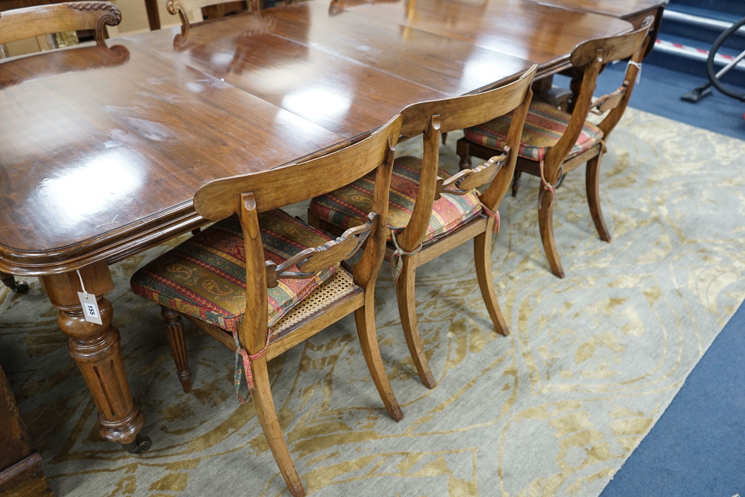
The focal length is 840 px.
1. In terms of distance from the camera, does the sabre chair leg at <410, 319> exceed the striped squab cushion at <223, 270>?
yes
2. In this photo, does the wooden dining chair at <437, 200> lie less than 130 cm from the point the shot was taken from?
no
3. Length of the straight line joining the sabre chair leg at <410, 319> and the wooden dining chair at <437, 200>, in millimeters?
~352 mm
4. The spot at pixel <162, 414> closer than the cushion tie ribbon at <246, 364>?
no
